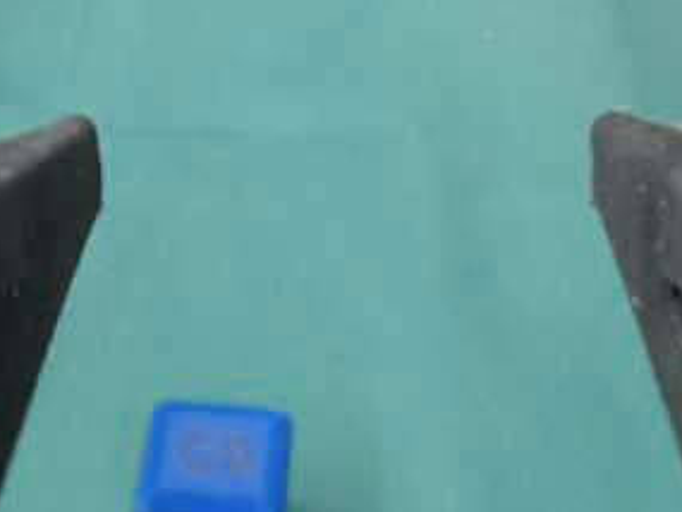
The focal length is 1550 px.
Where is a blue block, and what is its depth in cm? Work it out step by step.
Location: (209, 508)
Endpoints: (138, 496), (283, 508)
Apparent size = sqrt((283 - 138)^2 + (508 - 496)^2) = 145 px
Actual size ≈ 3.9 cm
Distance = focal length * actual size / apparent size = 1550 * 3.9 / 145 = 41.7 cm
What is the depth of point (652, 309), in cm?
14.2
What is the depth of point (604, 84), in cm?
62.7
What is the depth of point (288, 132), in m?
0.590
